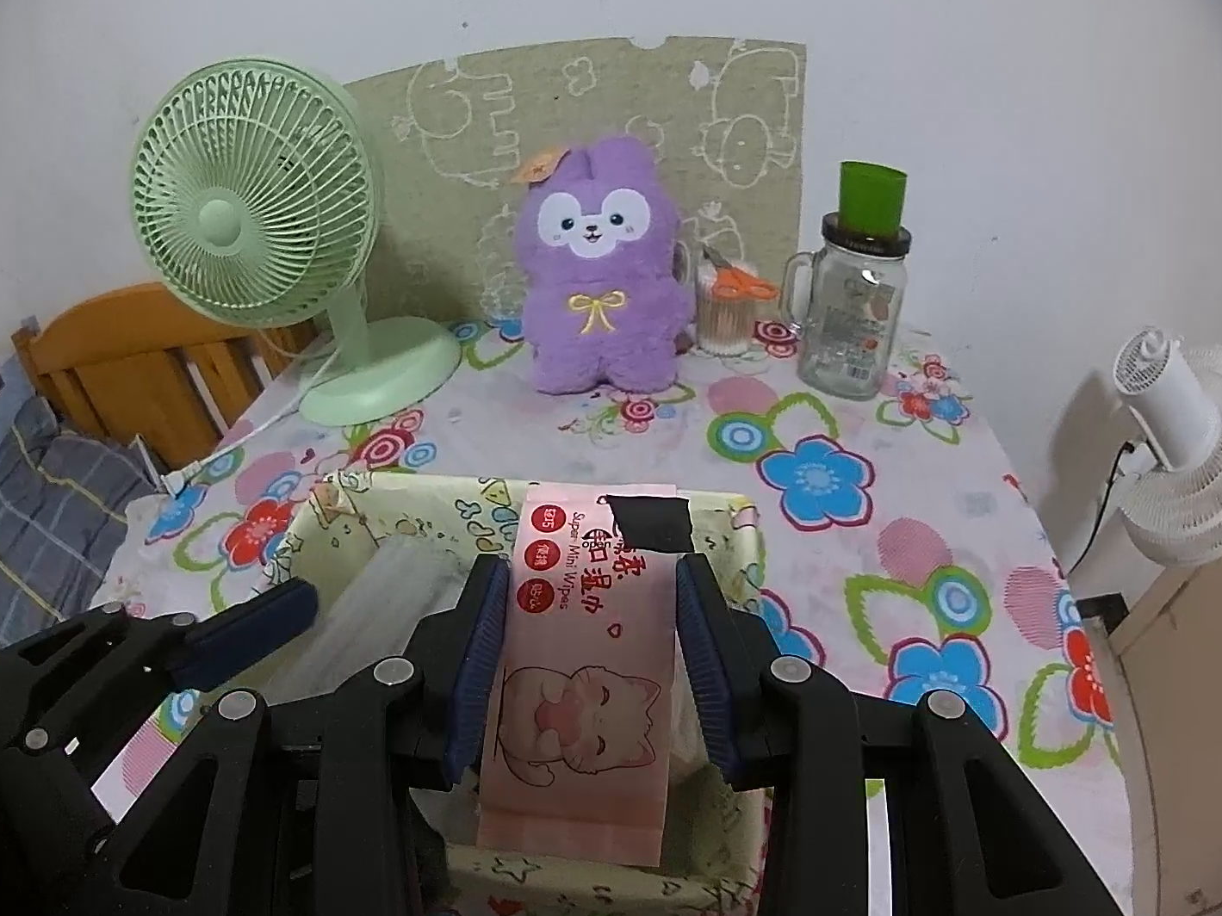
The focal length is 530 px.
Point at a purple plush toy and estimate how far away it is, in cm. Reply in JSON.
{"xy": [605, 310], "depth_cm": 39.7}
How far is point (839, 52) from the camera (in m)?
0.338
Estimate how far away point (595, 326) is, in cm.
40.1
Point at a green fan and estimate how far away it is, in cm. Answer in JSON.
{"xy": [251, 174], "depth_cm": 25.9}
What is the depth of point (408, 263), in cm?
53.1
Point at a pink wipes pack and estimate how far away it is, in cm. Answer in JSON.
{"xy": [577, 733], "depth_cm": 10.1}
